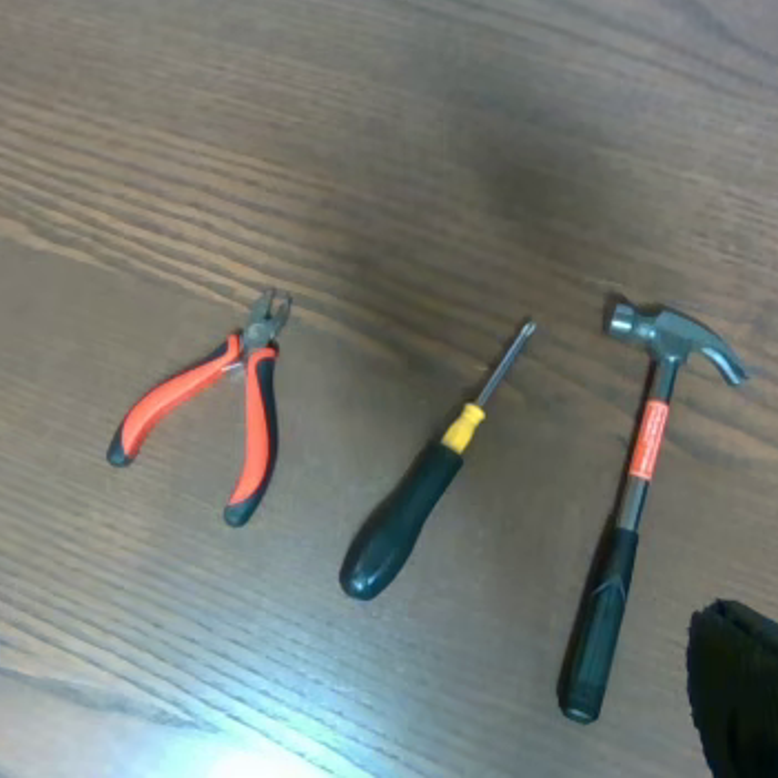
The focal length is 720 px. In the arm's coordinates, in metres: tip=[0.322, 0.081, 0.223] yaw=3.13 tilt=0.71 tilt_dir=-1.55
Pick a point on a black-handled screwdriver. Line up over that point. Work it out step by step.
Black-handled screwdriver: pixel (384, 544)
Going straight down, the gripper lands at: (354, 589)
Error right in the picture ≈ 0.013 m
Error up in the picture ≈ 0.019 m
Picture right, in the arm's axes = (cos(yaw), sin(yaw)) = (cos(3.13), sin(3.13)) = (-1.000, 0.012)
Picture up, in the arm's axes = (-sin(yaw), cos(yaw)) = (-0.012, -1.000)
Move = error right * picture right + error up * picture up = 0.013 * (-1.000, 0.012) + 0.019 * (-0.012, -1.000) = (-0.013, -0.019) m
Goal = tip + move = (0.322, 0.081) + (-0.013, -0.019) = (0.309, 0.062) m
Length of the move = sqrt((-0.013)^2 + (-0.019)^2) = 0.023 m
Already lined up (within 0.02 m)? 0.023 >= 0.02, so no
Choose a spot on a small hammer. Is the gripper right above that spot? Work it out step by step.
Small hammer: pixel (670, 333)
Going straight down, the gripper lands at: (354, 589)
Error right in the picture ≈ 0.146 m
Error up in the picture ≈ 0.114 m
Picture right, in the arm's axes = (cos(yaw), sin(yaw)) = (cos(3.13), sin(3.13)) = (-1.000, 0.012)
Picture up, in the arm's axes = (-sin(yaw), cos(yaw)) = (-0.012, -1.000)
Move = error right * picture right + error up * picture up = 0.146 * (-1.000, 0.012) + 0.114 * (-0.012, -1.000) = (-0.147, -0.112) m
Goal = tip + move = (0.322, 0.081) + (-0.147, -0.112) = (0.175, -0.031) m
Length of the move = sqrt((-0.147)^2 + (-0.112)^2) = 0.185 m
Lined up (within 0.02 m)? 0.185 >= 0.02, so no
